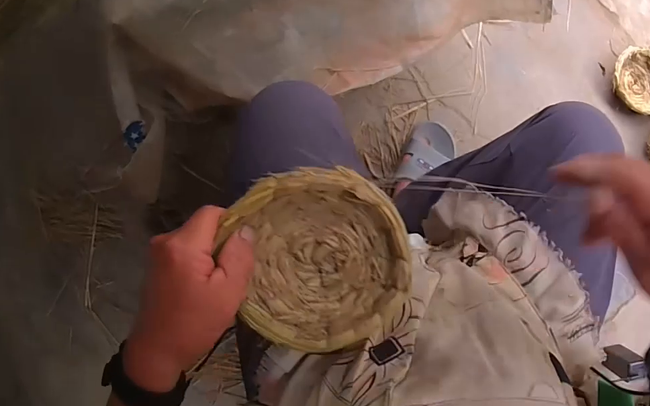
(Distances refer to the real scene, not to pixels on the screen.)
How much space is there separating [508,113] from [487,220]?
1.647 ft

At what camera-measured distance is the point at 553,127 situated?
42.6 cm

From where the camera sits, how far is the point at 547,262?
0.41 meters

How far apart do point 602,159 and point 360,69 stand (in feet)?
1.32

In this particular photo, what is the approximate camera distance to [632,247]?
0.653 feet

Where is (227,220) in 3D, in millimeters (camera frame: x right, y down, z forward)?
(-72, 12, 299)

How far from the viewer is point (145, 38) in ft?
1.36

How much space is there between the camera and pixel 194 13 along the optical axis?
39.2 cm

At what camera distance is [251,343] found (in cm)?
41.0

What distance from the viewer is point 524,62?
85.4 cm

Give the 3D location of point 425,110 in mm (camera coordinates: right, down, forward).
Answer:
(215, -205, 870)

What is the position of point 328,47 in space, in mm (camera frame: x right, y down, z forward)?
(-1, -210, 531)

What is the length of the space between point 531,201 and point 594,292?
0.443 feet

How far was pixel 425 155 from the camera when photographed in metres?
0.81

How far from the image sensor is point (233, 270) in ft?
0.95
